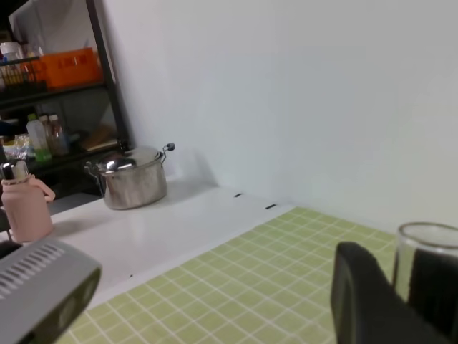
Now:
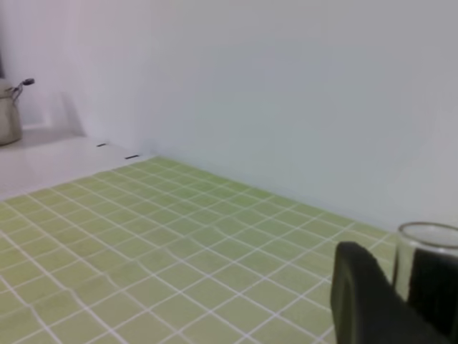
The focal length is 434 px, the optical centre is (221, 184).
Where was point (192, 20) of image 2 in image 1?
[332, 100]
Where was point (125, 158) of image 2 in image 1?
[266, 208]
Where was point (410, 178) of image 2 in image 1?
out of view
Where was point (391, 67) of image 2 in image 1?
out of view
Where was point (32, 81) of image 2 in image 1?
[174, 146]
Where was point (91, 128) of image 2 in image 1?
[226, 180]
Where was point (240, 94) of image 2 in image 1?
[382, 160]
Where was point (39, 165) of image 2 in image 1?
[199, 220]
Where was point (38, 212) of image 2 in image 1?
[229, 268]
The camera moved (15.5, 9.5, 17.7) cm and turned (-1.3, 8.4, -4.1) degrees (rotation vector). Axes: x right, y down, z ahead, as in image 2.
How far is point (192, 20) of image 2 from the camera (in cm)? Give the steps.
In image 1: (332, 100)
Lens distortion: small
Corrected for the turn = (332, 100) rotated by (1.3, -8.4, 4.1) degrees = (272, 98)
Parallax in x = 272 - 192 = 80 px
Pixels from centre = 272 - 221 = 51 px
Depth = (focal length * move right - pixels from centre * move ahead) / parallax = (434 * 15.5 - 51 * 17.7) / 80 = (6727 - 902.7) / 80 = 5824.3 / 80 = 72.8 cm
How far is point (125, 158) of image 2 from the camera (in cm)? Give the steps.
In image 1: (266, 208)
Lens distortion: small
Corrected for the turn = (266, 208) rotated by (1.3, -8.4, 4.1) degrees = (201, 199)
Parallax in x = 201 - 125 = 76 px
Pixels from centre = 201 - 221 = -20 px
Depth = (focal length * move right - pixels from centre * move ahead) / parallax = (434 * 15.5 - (-20) * 17.7) / 76 = (6727 - (-354)) / 76 = 7081 / 76 = 93.2 cm
